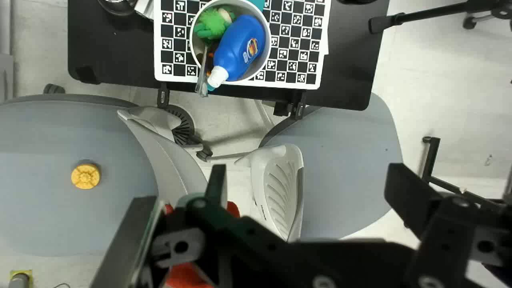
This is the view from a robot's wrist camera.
**Question:** If the picture were reflected across its vertical centre line, is the blue bottle at (242,41) then to the right or left of the round yellow disc?
**Answer:** left

**Question:** Coming at the round yellow disc from the side opposite the blue bottle at (242,41): is that the right or left in the camera image?
**Answer:** left

**Question:** In 'the round yellow disc is ___ the camera than the blue bottle at (242,41)', which phrase, closer to or farther from, would make the sentence wrong?
**Answer:** closer to

